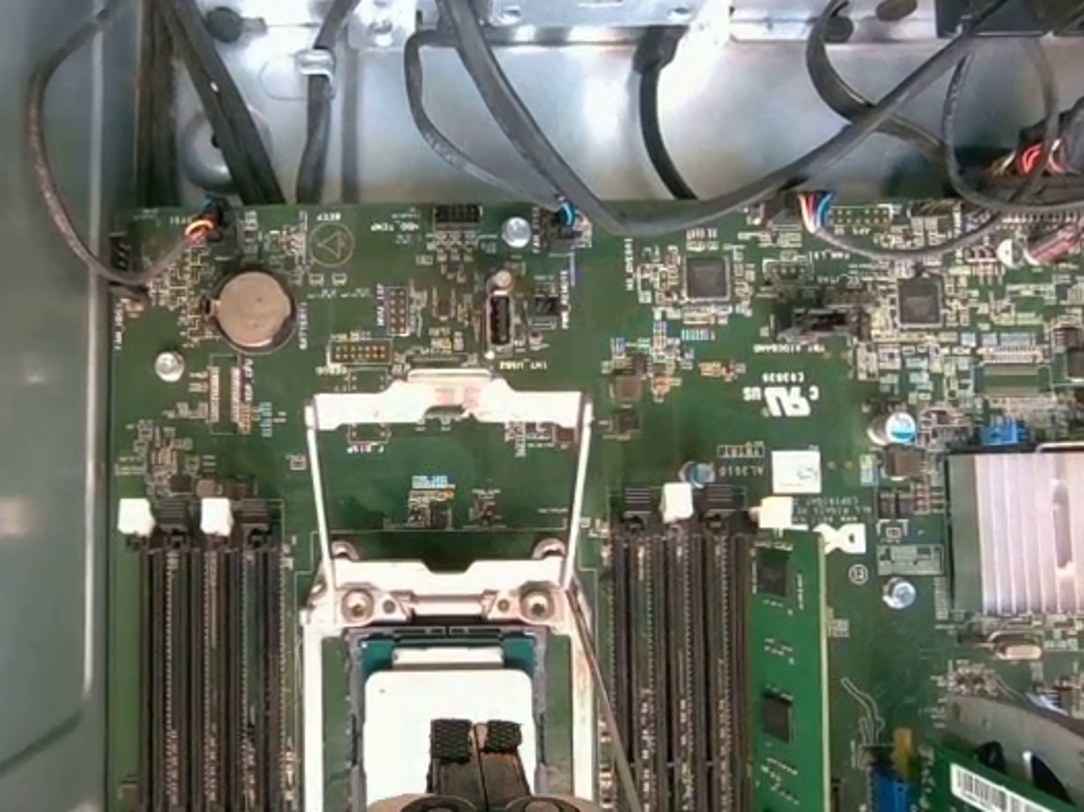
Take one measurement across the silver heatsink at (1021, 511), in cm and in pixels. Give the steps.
Actual size ≈ 4.0 cm
Edges: (1020, 455), (1025, 613)
Size in the image = sqrt((1025 - 1020)^2 + (613 - 455)^2) = 158 px
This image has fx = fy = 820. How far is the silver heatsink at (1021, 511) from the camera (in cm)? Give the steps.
Depth = focal length * actual size / size in the image = 820 * 4.0 / 158 = 20.8 cm
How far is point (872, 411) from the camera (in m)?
0.22
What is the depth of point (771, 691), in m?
0.20
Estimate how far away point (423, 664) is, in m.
0.21
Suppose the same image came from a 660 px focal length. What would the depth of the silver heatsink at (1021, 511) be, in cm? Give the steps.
Depth = focal length * actual size / size in the image = 660 * 4.0 / 158 = 16.7 cm
